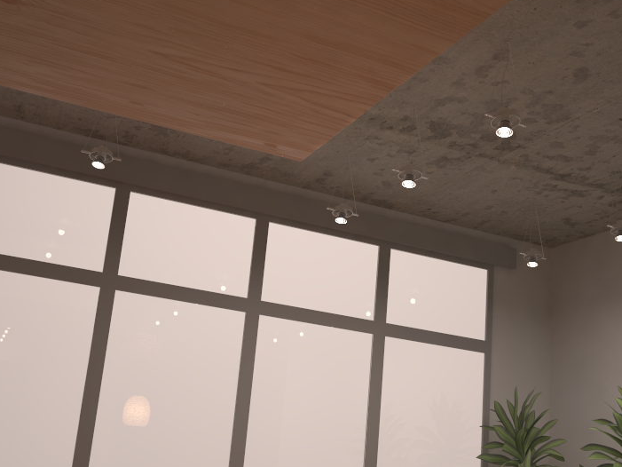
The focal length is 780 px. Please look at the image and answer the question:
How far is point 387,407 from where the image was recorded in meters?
5.76

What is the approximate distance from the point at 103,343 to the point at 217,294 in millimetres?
852

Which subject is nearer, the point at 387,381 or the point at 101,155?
the point at 101,155

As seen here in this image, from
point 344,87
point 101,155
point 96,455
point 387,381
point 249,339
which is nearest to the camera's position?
point 344,87

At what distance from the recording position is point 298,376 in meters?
5.52

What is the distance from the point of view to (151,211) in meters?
5.35

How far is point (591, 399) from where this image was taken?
599 cm

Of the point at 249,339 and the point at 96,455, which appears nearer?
the point at 96,455

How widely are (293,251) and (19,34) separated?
342cm

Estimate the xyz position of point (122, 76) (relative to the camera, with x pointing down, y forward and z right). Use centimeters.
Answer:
(-54, 272, -65)

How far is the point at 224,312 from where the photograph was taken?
213 inches

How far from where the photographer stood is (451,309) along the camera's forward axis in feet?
20.3

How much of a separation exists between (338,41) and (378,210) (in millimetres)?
3799

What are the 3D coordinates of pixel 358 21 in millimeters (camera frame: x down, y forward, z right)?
(-604, 2272, 134)

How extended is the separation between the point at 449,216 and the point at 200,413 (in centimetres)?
250

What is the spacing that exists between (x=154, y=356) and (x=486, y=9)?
3.62m

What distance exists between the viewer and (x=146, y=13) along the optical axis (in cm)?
233

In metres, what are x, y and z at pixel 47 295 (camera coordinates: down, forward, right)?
(0.39, 4.94, -1.68)

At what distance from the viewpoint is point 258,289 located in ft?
18.2

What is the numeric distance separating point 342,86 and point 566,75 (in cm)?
181

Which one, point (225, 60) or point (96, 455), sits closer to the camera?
point (225, 60)

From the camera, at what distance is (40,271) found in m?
4.94

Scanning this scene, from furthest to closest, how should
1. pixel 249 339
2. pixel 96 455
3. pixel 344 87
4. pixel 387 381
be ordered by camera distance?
pixel 387 381 → pixel 249 339 → pixel 96 455 → pixel 344 87
